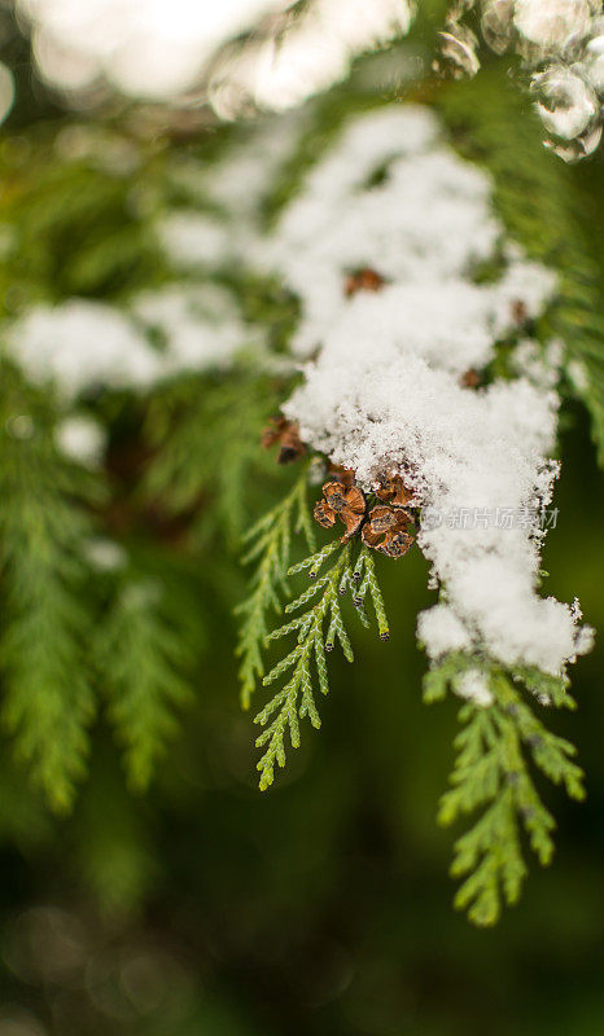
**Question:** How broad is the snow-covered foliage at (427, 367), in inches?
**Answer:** roughly 2.4 inches

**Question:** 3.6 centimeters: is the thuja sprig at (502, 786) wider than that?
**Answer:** No

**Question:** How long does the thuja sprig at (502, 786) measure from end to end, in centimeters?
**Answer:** My estimate is 4.7 centimeters.

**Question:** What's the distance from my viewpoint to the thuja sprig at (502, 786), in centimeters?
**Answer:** I'd say 17.1 centimeters.

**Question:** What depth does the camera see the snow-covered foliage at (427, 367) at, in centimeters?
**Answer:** That's 18.7 centimeters.

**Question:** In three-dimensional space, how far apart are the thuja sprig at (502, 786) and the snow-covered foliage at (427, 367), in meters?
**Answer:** About 0.087 meters apart.

